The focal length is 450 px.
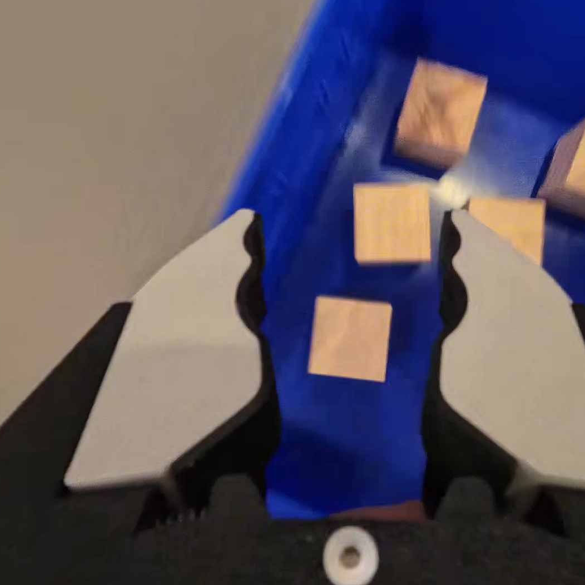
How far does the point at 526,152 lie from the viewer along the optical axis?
24.7cm

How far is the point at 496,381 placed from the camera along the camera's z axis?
0.07 metres

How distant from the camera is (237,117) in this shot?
278mm

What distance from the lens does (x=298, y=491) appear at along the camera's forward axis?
0.826 ft

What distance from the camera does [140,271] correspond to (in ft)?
0.95

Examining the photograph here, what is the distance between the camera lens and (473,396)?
7.0 cm

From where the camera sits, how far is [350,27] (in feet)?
0.62

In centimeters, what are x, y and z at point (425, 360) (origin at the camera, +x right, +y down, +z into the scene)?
(8.2, 3.9, 26.2)

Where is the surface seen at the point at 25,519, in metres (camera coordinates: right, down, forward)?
(-0.032, 0.028, 0.065)

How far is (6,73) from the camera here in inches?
11.79

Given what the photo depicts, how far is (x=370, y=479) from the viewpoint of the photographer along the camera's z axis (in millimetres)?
270
